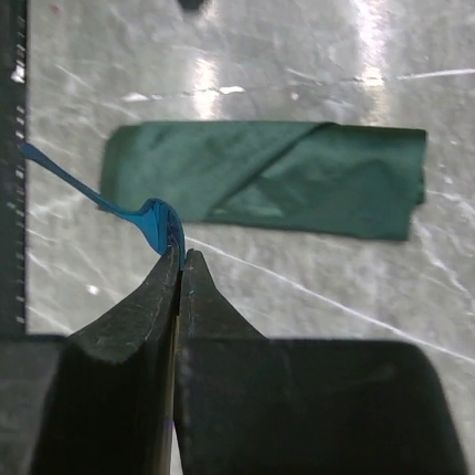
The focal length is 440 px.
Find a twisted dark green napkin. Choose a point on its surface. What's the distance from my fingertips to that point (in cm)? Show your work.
Where the fingertips would meet: pixel (182, 261), depth ≈ 14.9 cm
Twisted dark green napkin: pixel (286, 176), depth ≈ 32.9 cm
Forward = object depth − fingertip depth = 32.9 − 14.9 = 18.0 cm
Right of the fingertips ≈ 7.2 cm
Down from the fingertips ≈ -4.2 cm
Total distance = √(forward² + right² + down²) = √(18.0² + 7.2² + (-4.2)²) = 19.8 cm
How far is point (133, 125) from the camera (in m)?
0.377
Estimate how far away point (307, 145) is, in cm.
32.2
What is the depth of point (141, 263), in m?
0.384
